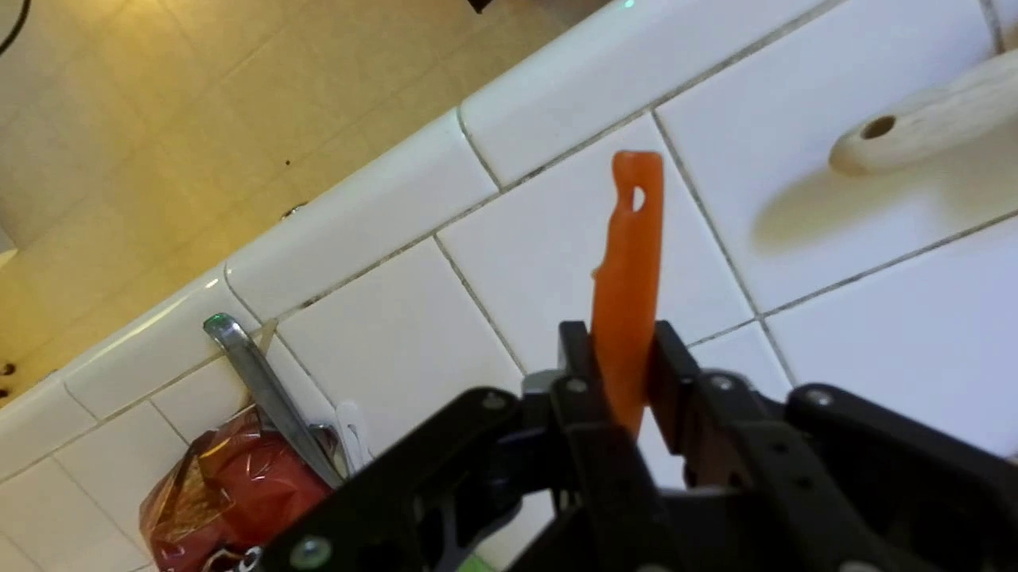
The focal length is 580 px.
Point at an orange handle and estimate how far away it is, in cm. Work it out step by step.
Location: (627, 275)
Opposite edges: (594, 290), (656, 296)
Size in pixels = sqrt((656 - 594)^2 + (296 - 290)^2) = 62 px
True size ≈ 1.7 cm
Distance from the camera = focal length * true size / size in pixels = 580 * 1.7 / 62 = 15.9 cm
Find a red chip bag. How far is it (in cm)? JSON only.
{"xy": [242, 487], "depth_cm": 32.4}
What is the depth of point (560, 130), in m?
0.244
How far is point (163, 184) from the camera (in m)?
1.561
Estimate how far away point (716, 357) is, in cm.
26.9
